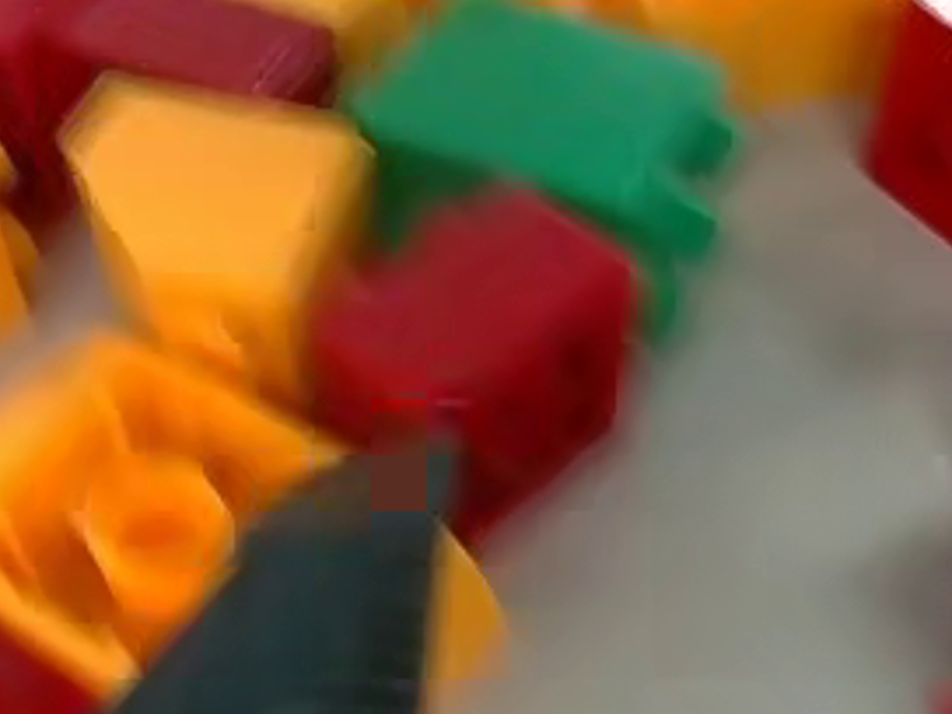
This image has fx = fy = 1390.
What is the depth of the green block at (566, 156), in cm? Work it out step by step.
Real size ≈ 4.7 cm
Edge pixels: (363, 84), (713, 209)
Apparent size = √((713 - 363)² + (209 - 84)²) = 372 px
Depth = focal length · real size / apparent size = 1390 · 4.7 / 372 = 17.6 cm
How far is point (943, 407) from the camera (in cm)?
18.3
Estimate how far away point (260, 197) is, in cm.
15.9
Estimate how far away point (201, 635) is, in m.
0.073
